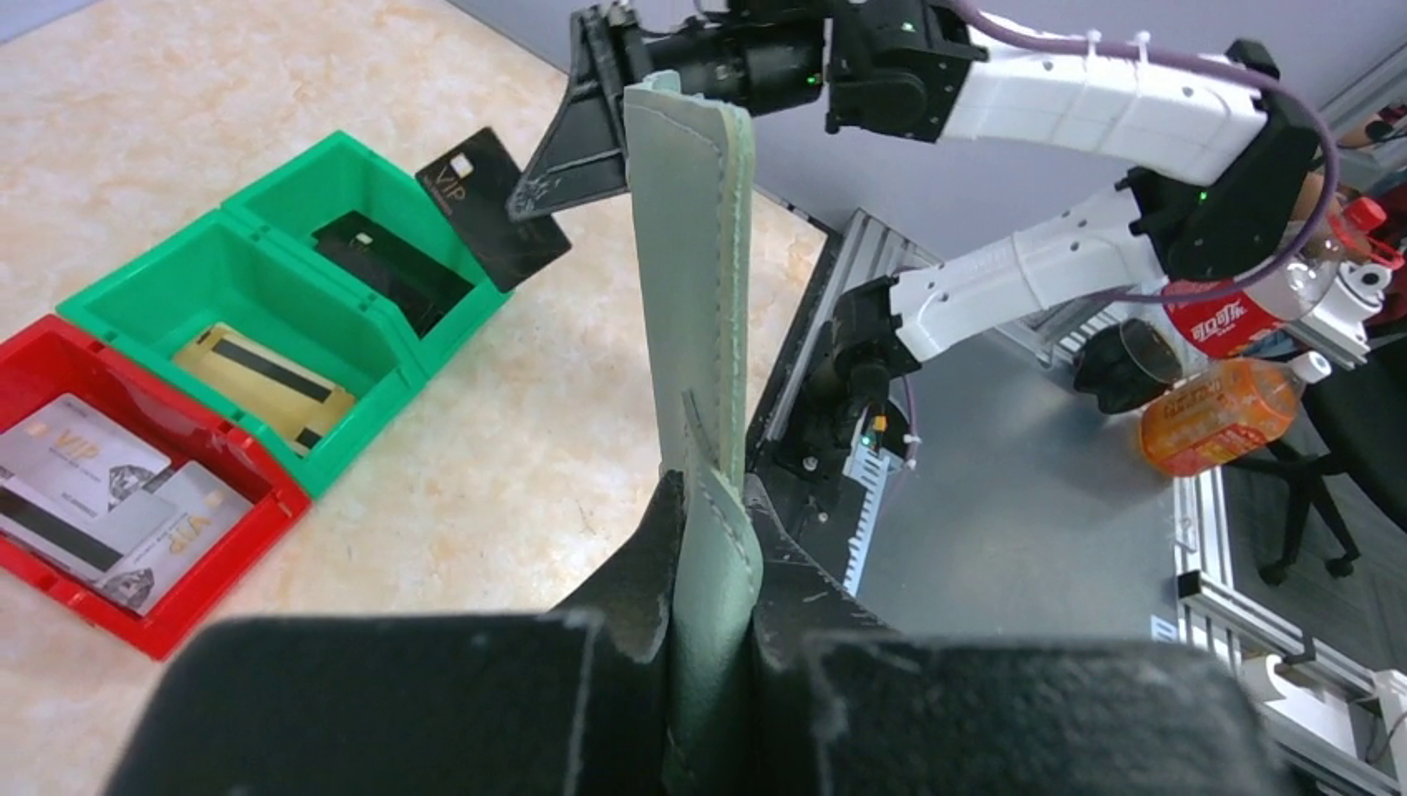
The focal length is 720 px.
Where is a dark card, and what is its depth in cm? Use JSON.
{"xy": [472, 174], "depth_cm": 42.4}
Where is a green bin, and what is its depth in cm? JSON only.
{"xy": [213, 277], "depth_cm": 51.9}
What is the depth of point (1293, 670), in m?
0.787
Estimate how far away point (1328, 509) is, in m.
2.274
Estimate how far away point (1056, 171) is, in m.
0.784
